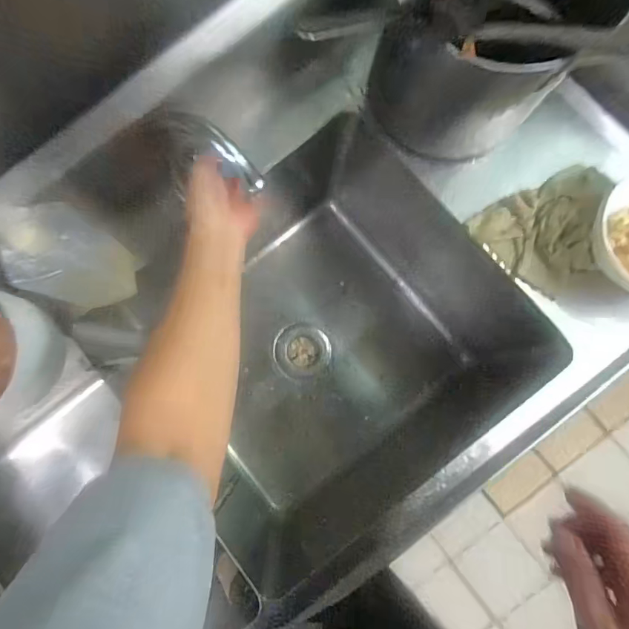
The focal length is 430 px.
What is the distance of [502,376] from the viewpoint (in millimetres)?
802

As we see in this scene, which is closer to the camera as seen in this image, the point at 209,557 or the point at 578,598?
the point at 209,557

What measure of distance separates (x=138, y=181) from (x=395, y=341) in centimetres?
58.6

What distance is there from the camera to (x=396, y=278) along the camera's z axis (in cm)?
90.1

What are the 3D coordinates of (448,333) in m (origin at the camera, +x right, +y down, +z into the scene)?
(0.249, 0.038, 0.863)

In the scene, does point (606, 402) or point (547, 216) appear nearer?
point (547, 216)

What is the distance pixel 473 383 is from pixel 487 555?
0.768 meters

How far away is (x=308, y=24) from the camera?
0.556 metres

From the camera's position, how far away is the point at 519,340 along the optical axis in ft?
2.568

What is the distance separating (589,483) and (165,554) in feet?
4.827

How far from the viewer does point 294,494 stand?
0.828 meters

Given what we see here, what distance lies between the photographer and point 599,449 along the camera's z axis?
1.397 metres

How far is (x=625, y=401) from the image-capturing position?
1408mm

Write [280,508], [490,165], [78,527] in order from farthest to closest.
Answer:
[280,508], [490,165], [78,527]

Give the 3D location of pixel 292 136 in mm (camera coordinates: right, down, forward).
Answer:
(-39, -276, 672)

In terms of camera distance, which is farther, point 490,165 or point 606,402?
point 606,402

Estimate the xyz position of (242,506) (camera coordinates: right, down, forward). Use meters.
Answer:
(-0.128, 0.330, 0.716)

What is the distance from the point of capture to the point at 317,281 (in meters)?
0.926

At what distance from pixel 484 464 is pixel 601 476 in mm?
1081

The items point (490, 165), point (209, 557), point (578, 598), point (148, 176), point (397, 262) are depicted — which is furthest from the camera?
point (397, 262)

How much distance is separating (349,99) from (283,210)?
0.281m

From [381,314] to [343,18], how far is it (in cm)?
52.8

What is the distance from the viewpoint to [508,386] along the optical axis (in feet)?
2.599
